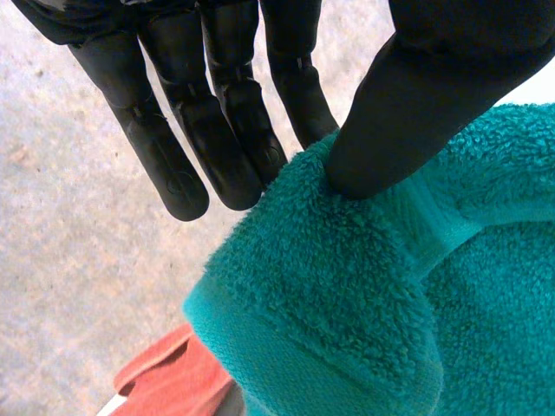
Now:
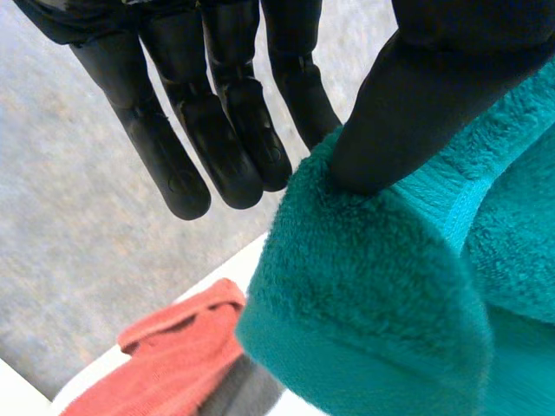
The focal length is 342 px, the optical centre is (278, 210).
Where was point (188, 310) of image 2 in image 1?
[180, 339]
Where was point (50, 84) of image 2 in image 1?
[11, 137]
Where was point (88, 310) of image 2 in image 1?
[85, 359]
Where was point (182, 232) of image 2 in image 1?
[170, 262]
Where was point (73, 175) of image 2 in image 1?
[48, 224]
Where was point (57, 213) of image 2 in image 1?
[38, 265]
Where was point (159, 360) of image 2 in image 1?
[151, 397]
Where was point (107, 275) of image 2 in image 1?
[99, 319]
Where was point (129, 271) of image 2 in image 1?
[122, 311]
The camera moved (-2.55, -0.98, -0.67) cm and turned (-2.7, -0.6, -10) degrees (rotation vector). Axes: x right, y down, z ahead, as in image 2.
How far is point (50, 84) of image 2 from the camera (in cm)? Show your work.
Same point in image 1: (11, 137)
Lens distortion: small
Corrected for the turn = (11, 137) rotated by (2.7, 0.6, 10) degrees = (31, 75)
Parallax in x = 31 - 50 = -19 px
Pixels from centre = 31 - 278 = -247 px
Depth = (focal length * move right - pixels from centre * move ahead) / parallax = (342 * (-2.55) - (-247) * (-0.67)) / (-19) = (-872.1 - 165.49) / (-19) = -1037.59 / (-19) = 54.6 cm
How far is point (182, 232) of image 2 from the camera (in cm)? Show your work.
Same point in image 1: (170, 262)
Lens distortion: small
Corrected for the turn = (170, 262) rotated by (2.7, 0.6, 10) degrees = (168, 227)
Parallax in x = 168 - 182 = -14 px
Pixels from centre = 168 - 278 = -110 px
Depth = (focal length * move right - pixels from centre * move ahead) / parallax = (342 * (-2.55) - (-110) * (-0.67)) / (-14) = (-872.1 - 73.7) / (-14) = -945.8 / (-14) = 67.6 cm
